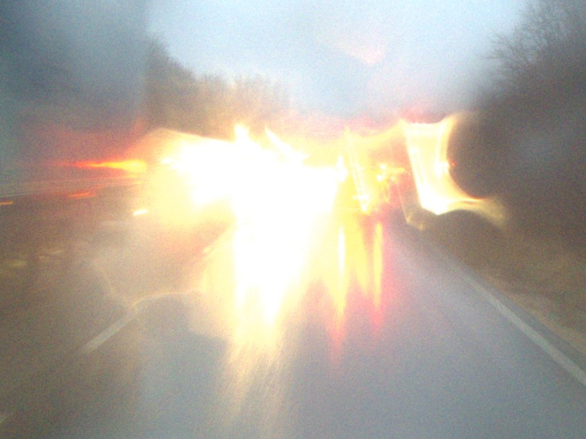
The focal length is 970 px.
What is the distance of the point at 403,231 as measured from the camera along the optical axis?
240 ft

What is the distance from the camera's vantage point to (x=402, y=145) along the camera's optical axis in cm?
7291

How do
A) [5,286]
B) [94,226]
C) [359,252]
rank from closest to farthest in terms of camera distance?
[5,286] < [94,226] < [359,252]

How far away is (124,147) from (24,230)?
430 centimetres

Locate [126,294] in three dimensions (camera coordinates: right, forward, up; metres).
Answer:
(-1.87, 11.13, -0.80)

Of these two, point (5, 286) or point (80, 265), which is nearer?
point (5, 286)

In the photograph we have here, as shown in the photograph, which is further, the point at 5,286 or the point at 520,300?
the point at 520,300

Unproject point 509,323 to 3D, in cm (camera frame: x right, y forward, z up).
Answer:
(217, 965, -99)

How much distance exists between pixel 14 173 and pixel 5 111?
614 mm

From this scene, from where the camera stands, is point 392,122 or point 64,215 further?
point 392,122

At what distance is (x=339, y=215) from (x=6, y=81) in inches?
819

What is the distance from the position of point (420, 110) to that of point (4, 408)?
222 feet

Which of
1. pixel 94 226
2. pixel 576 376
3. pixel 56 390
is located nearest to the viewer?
pixel 56 390

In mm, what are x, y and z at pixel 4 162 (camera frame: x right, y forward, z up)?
(-2455, 8435, 474)

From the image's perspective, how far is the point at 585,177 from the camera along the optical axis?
94.4ft

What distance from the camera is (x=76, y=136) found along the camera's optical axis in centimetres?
1063

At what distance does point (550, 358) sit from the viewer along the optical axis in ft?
25.8

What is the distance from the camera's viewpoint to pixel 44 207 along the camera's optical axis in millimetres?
9514

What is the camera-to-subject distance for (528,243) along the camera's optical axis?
55.2ft

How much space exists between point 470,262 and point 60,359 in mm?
9219

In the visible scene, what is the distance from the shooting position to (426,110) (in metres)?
72.6

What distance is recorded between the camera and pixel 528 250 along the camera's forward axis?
16651 millimetres

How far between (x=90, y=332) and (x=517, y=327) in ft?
13.5
